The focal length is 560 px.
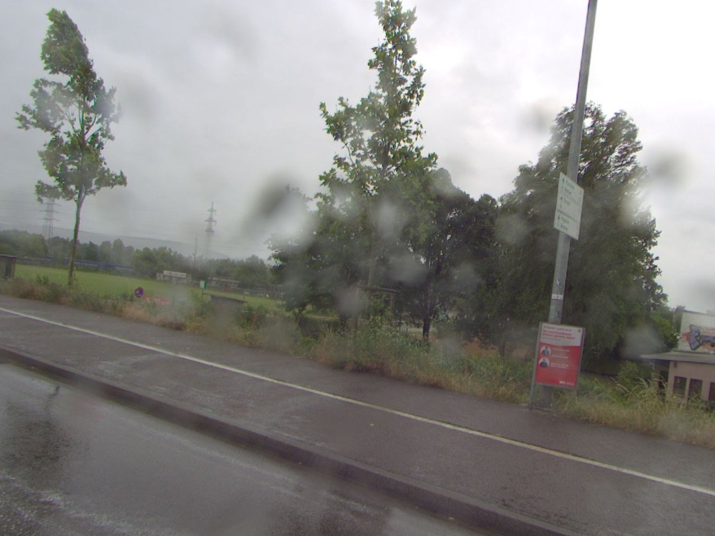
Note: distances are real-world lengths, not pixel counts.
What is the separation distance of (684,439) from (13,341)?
10117mm

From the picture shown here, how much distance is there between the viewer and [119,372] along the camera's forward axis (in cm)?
781

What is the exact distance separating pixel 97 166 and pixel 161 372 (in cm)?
1157

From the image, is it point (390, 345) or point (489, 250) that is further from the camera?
point (489, 250)

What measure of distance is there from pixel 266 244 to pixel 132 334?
33537mm

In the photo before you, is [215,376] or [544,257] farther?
[544,257]

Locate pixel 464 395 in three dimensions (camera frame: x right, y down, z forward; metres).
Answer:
(1.67, 1.90, 8.43)

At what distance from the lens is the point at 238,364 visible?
364 inches

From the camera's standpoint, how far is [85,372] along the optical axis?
25.1 ft

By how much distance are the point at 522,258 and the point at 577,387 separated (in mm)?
24595

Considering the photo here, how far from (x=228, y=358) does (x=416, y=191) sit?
5.41 m

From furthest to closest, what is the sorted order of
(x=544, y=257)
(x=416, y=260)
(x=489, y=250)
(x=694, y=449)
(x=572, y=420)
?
(x=416, y=260) → (x=489, y=250) → (x=544, y=257) → (x=572, y=420) → (x=694, y=449)

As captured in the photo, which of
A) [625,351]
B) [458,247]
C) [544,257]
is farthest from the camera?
[625,351]

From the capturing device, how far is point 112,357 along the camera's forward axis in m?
8.88

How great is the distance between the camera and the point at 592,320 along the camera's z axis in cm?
3275

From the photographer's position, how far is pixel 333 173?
421 inches

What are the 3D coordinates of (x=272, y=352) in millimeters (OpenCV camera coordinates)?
(-1634, 1598, 11086)

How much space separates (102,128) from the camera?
18.8 m

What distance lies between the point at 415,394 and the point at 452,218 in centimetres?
3914

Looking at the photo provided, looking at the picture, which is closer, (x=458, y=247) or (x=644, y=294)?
(x=458, y=247)

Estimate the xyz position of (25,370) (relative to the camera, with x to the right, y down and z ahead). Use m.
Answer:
(-4.32, 1.32, 7.75)

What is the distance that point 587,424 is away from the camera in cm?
719

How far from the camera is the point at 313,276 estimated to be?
157 feet
